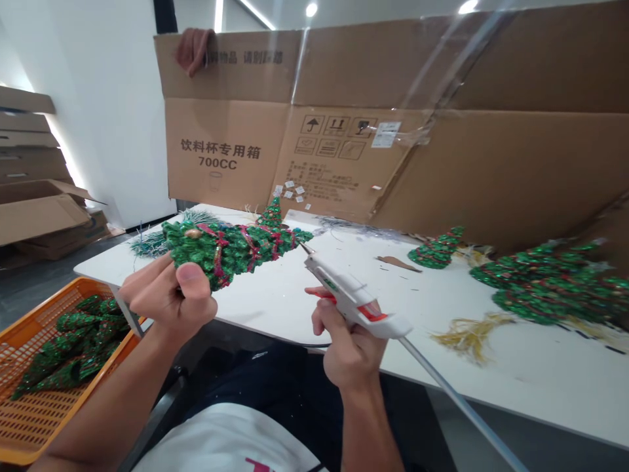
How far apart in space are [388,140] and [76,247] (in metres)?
2.035

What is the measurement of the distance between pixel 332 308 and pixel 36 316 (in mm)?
1113

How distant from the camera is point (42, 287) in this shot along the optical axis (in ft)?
2.426

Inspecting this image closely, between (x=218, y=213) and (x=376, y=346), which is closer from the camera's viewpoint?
(x=376, y=346)

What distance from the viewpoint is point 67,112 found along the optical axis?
0.853 meters

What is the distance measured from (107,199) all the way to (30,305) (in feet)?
3.591

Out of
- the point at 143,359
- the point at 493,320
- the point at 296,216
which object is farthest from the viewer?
the point at 296,216

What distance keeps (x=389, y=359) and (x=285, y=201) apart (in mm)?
654

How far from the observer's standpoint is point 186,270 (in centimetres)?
12.9

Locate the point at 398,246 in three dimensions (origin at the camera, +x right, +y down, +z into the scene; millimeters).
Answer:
(271, 49, 861)

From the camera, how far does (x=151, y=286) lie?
0.429 feet

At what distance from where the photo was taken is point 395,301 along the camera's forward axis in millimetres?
562

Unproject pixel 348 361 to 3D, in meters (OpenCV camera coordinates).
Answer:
(0.027, 0.151, 0.210)

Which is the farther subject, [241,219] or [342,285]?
[241,219]

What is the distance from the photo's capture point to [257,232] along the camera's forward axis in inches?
8.03

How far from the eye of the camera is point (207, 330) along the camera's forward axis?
0.851 metres

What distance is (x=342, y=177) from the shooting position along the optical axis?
75.8cm

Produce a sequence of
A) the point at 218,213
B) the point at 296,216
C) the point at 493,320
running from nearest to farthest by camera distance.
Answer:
the point at 493,320
the point at 218,213
the point at 296,216

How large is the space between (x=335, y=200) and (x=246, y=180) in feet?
1.166

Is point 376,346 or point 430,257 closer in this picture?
point 376,346

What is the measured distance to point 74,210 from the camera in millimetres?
745

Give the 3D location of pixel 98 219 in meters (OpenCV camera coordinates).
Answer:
(-1.669, -0.180, 1.172)

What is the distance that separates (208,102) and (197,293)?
87.5cm
